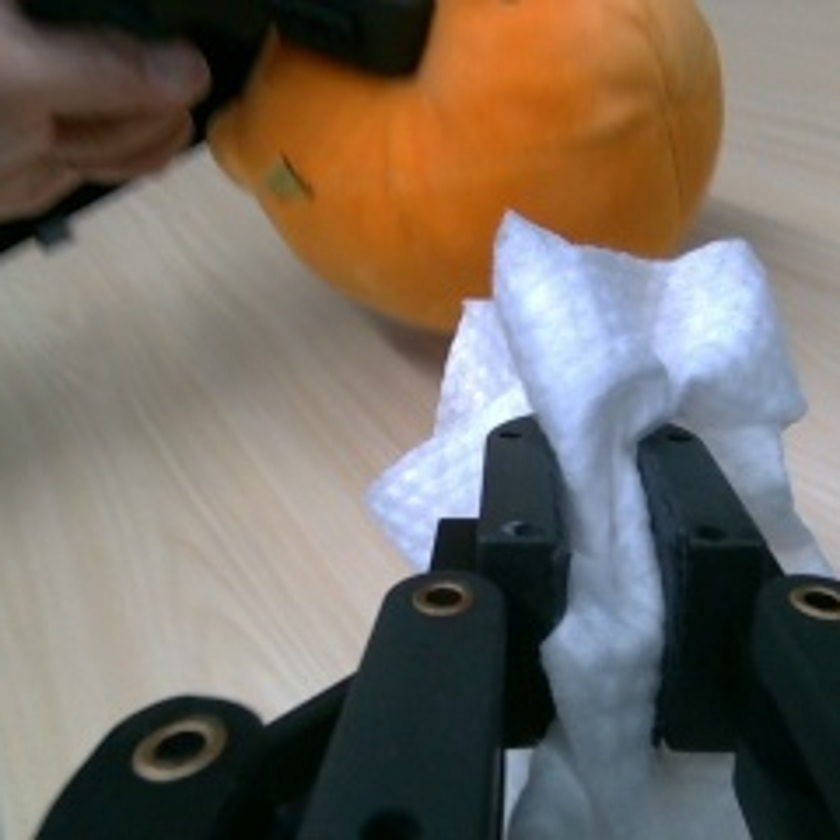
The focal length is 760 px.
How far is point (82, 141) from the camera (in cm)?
21.0
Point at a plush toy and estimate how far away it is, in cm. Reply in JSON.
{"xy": [505, 120], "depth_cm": 18.1}
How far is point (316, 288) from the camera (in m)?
0.349
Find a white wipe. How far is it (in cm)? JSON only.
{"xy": [624, 383], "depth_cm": 9.6}
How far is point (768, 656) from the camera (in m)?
0.065
